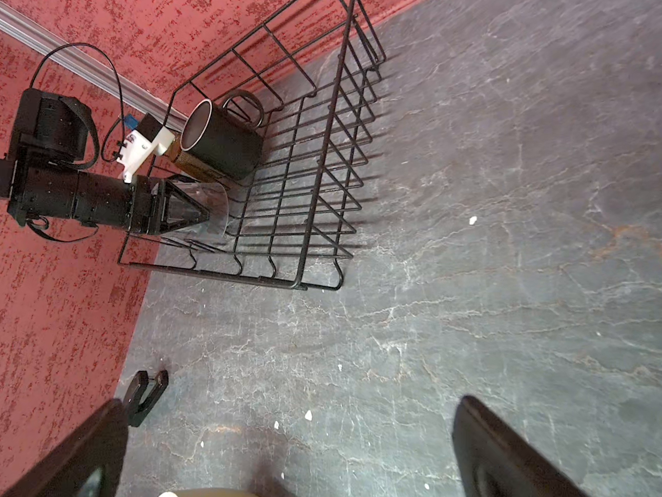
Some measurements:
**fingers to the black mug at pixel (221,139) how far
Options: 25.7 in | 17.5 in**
17.5 in

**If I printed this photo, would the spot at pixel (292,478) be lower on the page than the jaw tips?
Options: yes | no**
yes

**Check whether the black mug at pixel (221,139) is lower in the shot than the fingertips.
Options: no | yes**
no

